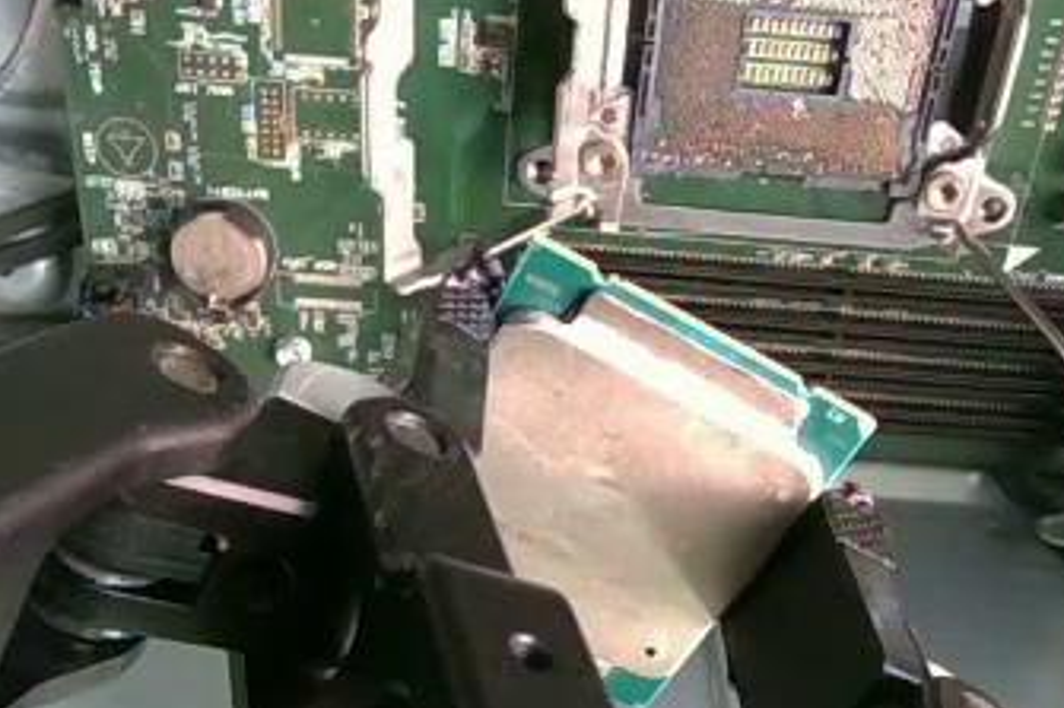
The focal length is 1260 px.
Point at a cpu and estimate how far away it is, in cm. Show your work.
Location: (659, 449)
Edges: (486, 338), (757, 569)
Size in pixels = √((757 − 486)² + (569 − 338)²) = 356 px
True size ≈ 4.2 cm
Distance = focal length × true size ÷ size in pixels = 1260 × 4.2 ÷ 356 = 14.9 cm
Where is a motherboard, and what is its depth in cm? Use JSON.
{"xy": [284, 4], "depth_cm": 24.1}
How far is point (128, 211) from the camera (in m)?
0.265
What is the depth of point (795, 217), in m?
0.261
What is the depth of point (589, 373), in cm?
13.7
